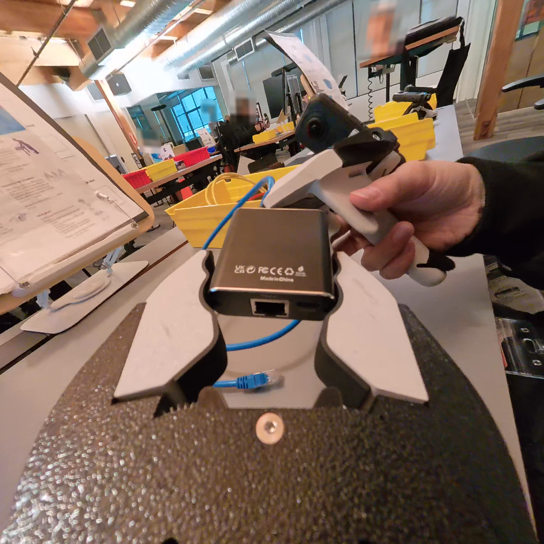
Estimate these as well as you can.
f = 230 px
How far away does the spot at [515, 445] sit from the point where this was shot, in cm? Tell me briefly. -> About 14.1 centimetres from the camera.
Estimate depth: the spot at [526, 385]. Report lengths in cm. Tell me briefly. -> About 20.7 centimetres from the camera.
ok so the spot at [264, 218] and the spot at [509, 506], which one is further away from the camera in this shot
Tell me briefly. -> Farther: the spot at [264, 218]
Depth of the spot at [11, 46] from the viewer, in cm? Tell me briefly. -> 410.3 centimetres or so.
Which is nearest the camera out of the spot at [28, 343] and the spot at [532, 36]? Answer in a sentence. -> The spot at [28, 343] sits closer.
